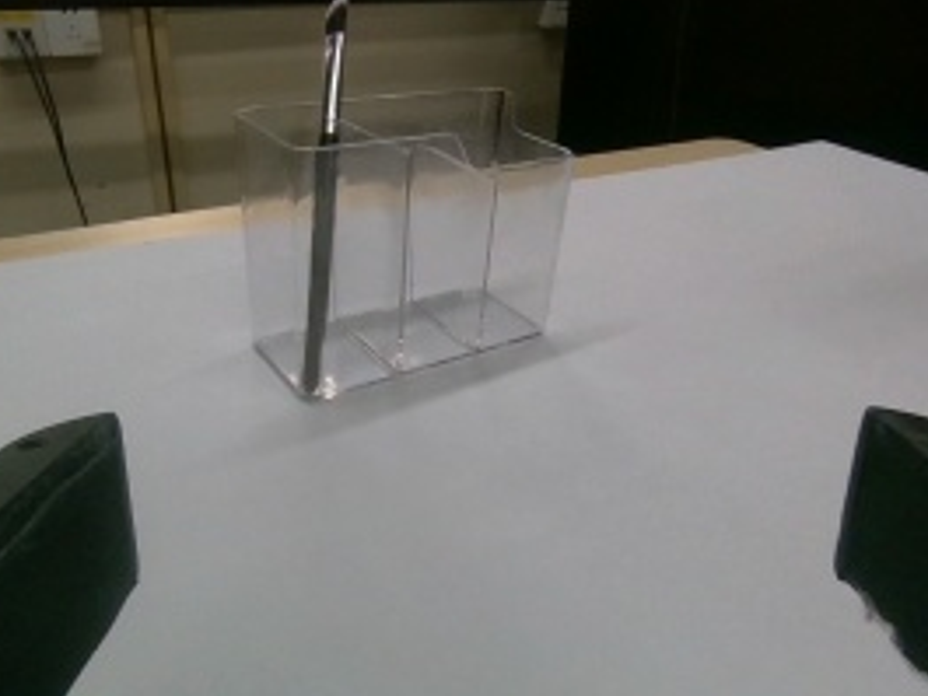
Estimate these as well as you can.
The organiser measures 131 mm across.
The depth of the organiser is 292 mm.
